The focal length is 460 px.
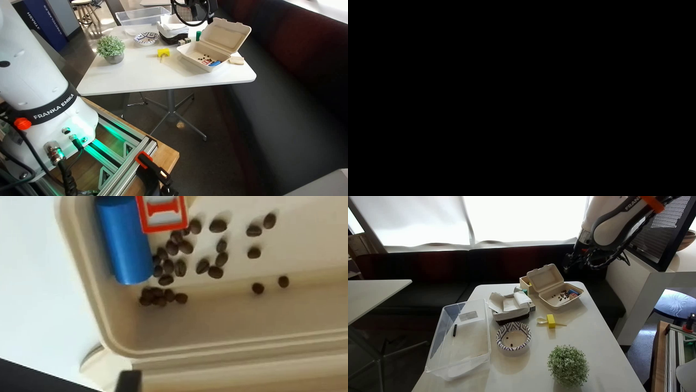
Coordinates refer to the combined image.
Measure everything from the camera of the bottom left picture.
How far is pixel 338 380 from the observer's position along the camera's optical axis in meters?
0.372

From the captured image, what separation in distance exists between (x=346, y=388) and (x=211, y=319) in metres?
0.124

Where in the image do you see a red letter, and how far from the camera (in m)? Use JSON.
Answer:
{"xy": [161, 200], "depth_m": 0.295}

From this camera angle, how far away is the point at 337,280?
362 millimetres

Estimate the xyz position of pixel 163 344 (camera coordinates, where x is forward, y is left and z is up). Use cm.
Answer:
(35.7, 0.8, -3.9)

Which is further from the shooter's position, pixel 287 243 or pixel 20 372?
pixel 20 372

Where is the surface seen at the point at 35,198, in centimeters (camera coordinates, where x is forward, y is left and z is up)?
(33.2, 9.6, 6.6)

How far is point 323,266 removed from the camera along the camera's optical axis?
1.166 feet

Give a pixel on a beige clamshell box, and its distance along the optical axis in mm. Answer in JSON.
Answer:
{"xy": [314, 328], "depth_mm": 346}

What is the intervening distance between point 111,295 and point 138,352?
49mm

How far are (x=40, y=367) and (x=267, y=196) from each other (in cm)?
25.0

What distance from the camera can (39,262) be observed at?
361 millimetres

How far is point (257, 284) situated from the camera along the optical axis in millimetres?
364

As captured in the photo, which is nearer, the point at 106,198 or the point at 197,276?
the point at 106,198

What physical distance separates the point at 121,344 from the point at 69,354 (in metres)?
0.083

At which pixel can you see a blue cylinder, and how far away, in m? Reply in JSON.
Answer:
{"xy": [125, 238], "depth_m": 0.313}

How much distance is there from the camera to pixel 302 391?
37.4cm

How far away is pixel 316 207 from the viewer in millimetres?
329

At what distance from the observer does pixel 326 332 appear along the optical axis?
1.127 ft
